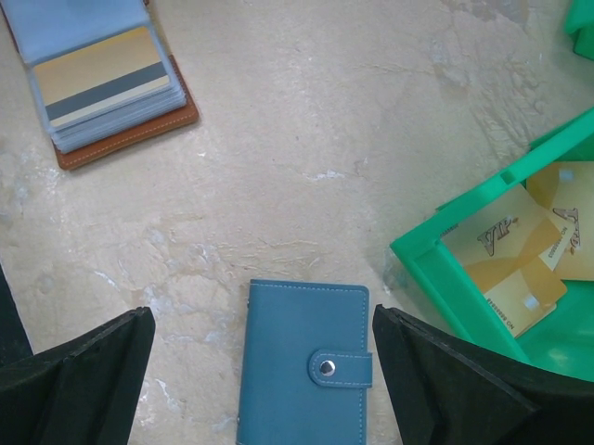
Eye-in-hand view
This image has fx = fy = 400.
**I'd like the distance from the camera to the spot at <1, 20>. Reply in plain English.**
From the viewpoint of this photo, the spot at <1, 20> is 0.292 metres away.

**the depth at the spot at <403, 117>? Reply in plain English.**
Looking through the camera, the spot at <403, 117> is about 0.310 metres away.

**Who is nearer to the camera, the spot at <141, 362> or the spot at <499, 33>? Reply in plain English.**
Of the spot at <141, 362> and the spot at <499, 33>, the one in front from the camera's view is the spot at <141, 362>.

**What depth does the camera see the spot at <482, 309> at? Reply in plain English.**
The camera sees the spot at <482, 309> at a depth of 0.241 metres.

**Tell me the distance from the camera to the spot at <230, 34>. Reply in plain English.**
Relative to the camera, the spot at <230, 34> sits at a depth of 0.308 metres.

